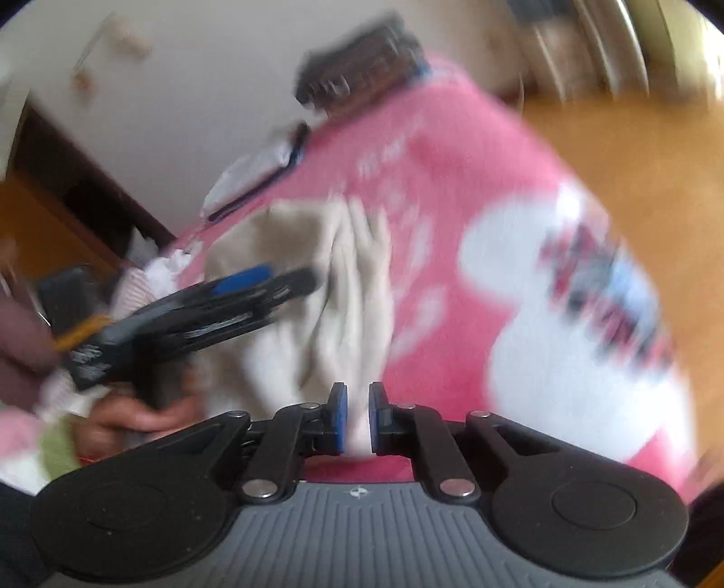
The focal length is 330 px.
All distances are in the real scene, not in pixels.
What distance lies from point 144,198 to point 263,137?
945mm

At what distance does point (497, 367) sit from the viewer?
177 mm

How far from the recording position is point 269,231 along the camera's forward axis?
1.067ft

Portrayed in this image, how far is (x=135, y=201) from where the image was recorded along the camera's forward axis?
1.799 metres

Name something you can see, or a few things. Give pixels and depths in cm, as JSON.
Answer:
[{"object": "garment", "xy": [326, 290], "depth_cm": 25.0}]

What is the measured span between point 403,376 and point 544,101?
5.355 feet

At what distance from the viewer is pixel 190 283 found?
600 mm

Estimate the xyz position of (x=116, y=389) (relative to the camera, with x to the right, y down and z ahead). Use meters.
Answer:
(-0.192, 0.063, 0.211)

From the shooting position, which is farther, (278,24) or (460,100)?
(278,24)

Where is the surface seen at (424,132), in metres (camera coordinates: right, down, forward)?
(0.083, -0.227, 0.386)

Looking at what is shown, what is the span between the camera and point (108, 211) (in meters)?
1.971

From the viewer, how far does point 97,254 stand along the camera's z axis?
208.2cm

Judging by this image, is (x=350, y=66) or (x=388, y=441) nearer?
(x=388, y=441)

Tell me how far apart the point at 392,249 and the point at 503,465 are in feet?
0.792

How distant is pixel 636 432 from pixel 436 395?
119 mm

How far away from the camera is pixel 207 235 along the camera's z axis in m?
0.755

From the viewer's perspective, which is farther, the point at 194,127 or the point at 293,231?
the point at 194,127

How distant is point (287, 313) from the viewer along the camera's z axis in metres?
0.245
